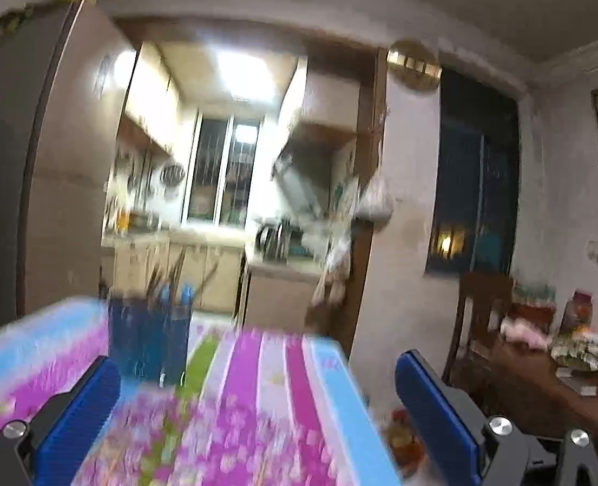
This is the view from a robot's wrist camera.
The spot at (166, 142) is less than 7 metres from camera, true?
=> Yes.
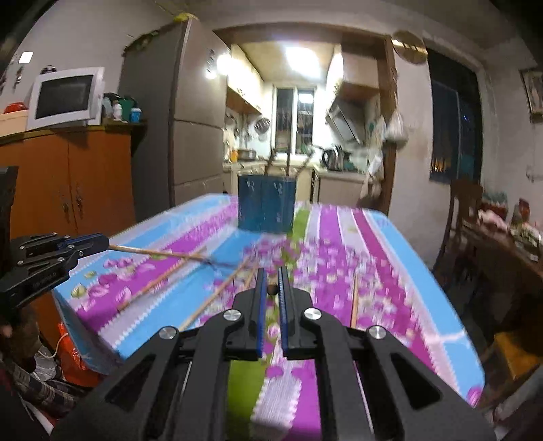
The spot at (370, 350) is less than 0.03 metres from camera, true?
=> No.
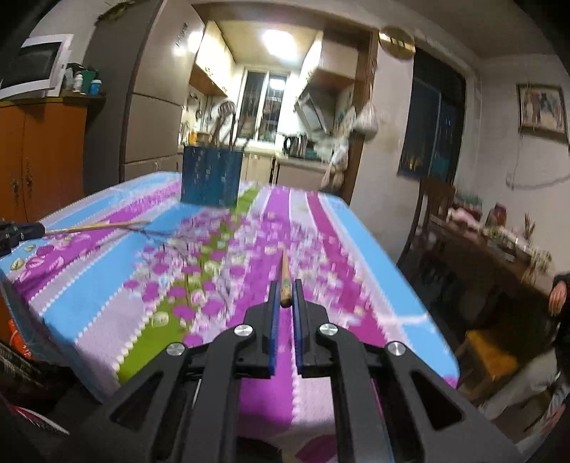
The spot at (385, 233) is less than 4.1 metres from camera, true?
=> Yes.
